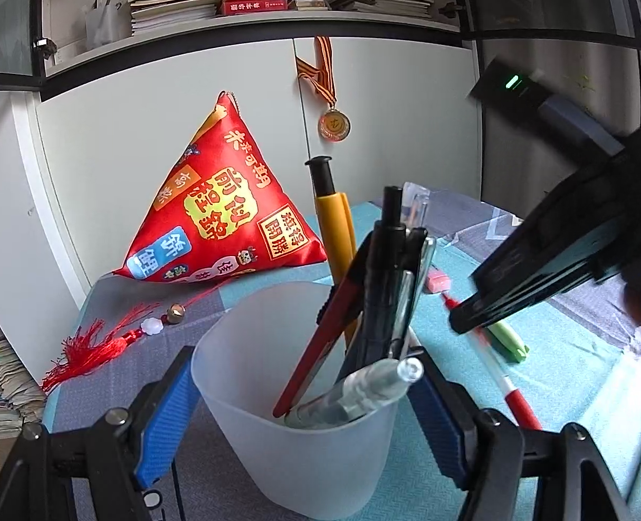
In this image, the depth of pixel [384, 295] is roughly 3 in.
Pixel [84, 104] sits 16 in from the camera.
In camera coordinates, pixel [487, 59] has a depth of 28 in.
Looking at pixel [378, 134] and pixel [162, 513], what sits nearer the lens is pixel [162, 513].
Comparing pixel [350, 385] with pixel [214, 310], the object at greater depth is pixel [214, 310].
